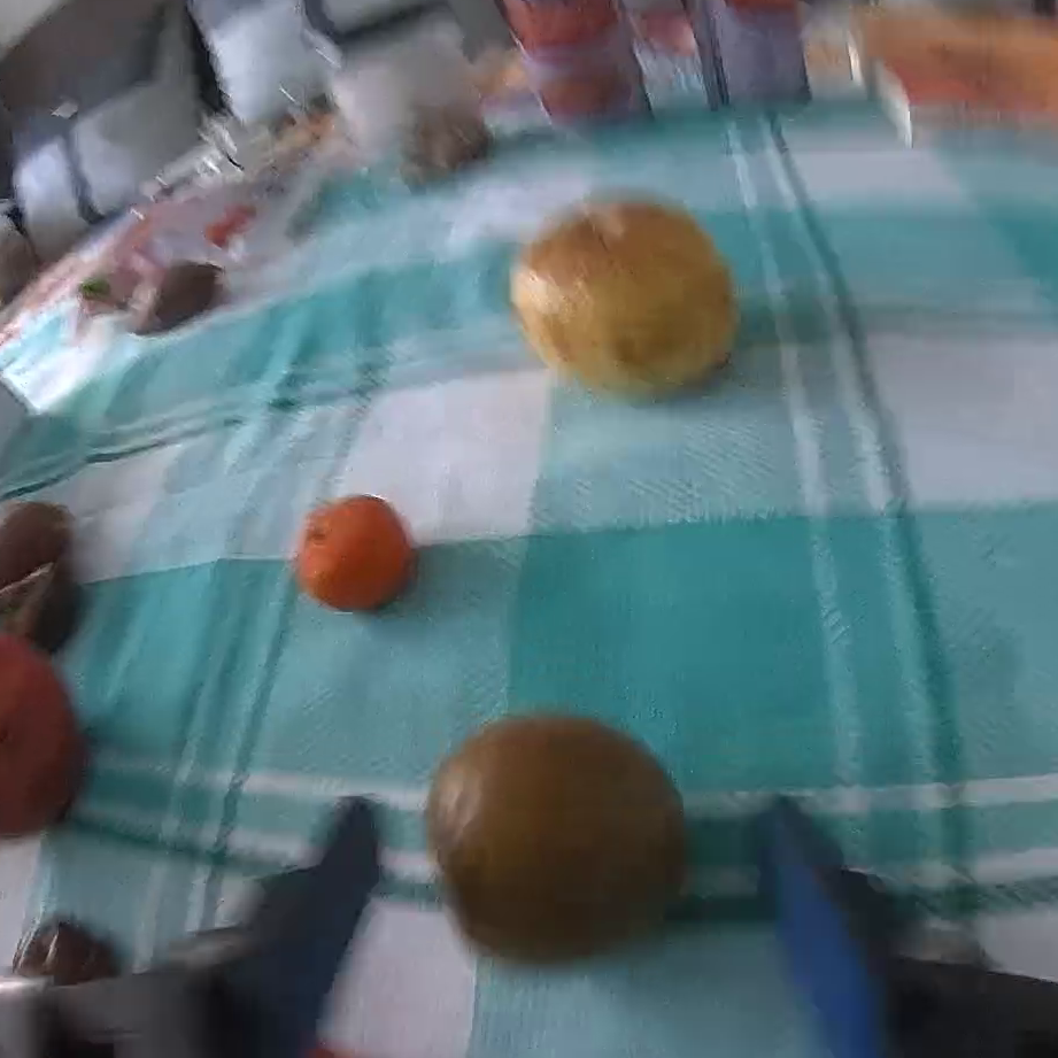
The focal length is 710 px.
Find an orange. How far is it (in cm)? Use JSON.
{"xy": [354, 558], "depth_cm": 17.9}
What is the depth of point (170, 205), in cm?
39.4
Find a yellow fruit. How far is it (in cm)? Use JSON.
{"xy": [622, 294], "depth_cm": 17.3}
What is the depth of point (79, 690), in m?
0.22
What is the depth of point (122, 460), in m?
0.29
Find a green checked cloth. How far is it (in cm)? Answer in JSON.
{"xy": [1029, 554], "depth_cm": 14.8}
